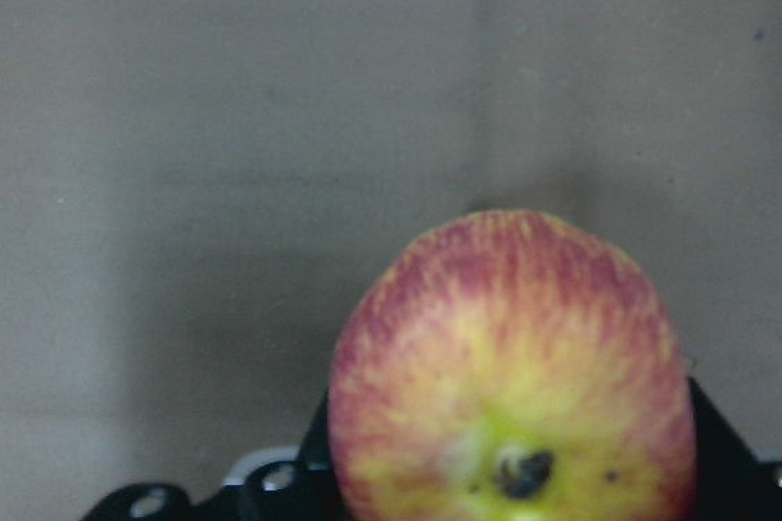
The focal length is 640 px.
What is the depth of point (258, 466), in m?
0.12
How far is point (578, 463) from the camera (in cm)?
9.2
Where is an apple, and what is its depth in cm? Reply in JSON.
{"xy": [509, 391], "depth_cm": 9.1}
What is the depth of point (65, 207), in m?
0.16
